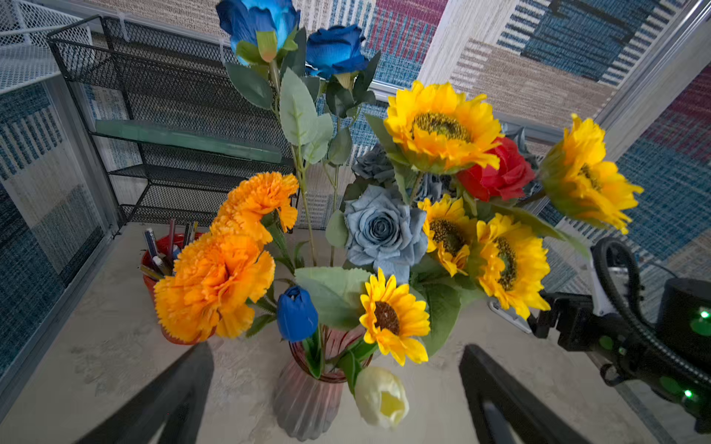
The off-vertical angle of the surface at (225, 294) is 58 deg.
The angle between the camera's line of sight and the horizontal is 37 deg.
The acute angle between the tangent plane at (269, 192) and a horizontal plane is 12 deg.
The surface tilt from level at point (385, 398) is 35 deg.
